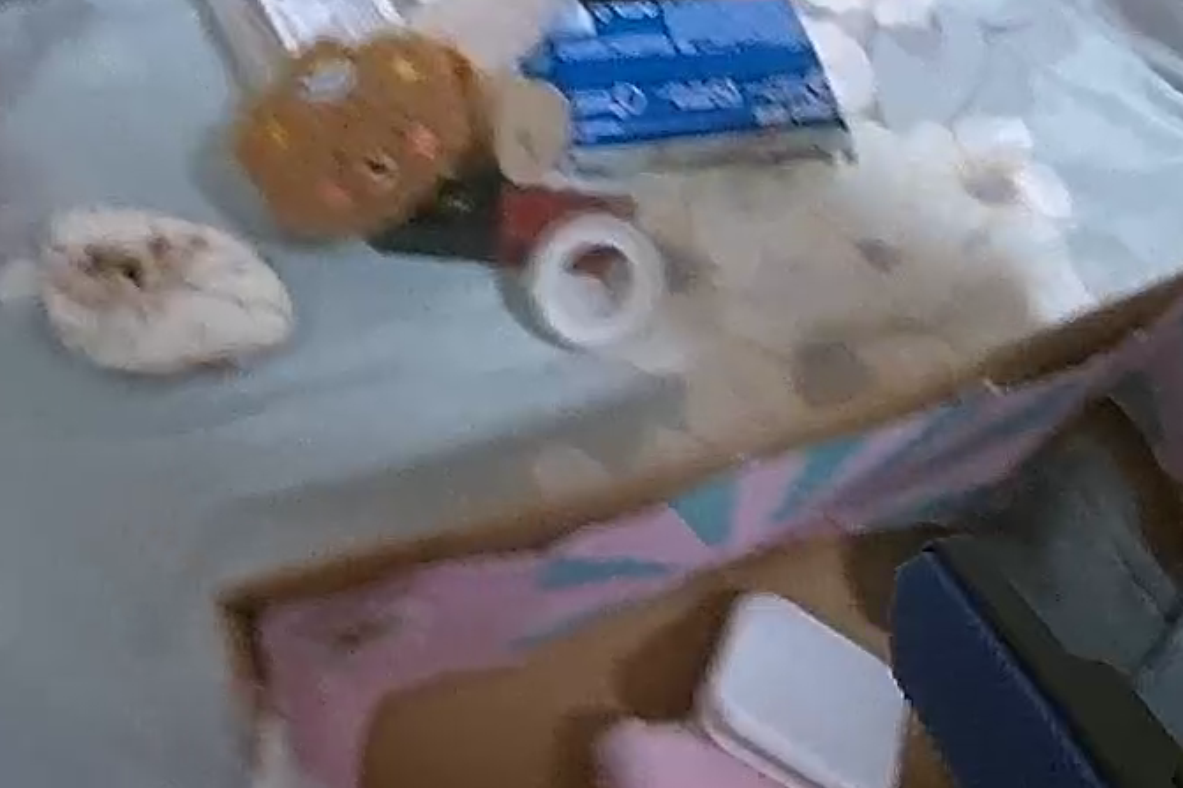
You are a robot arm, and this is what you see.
Q: Looking at the white tape roll at [595, 281], how wide is it? Use centimetres.
A: 4.4cm.
Q: From this vantage point, how far off is the white tape roll at [595, 281]? Use centimetres.
A: 35.2cm.
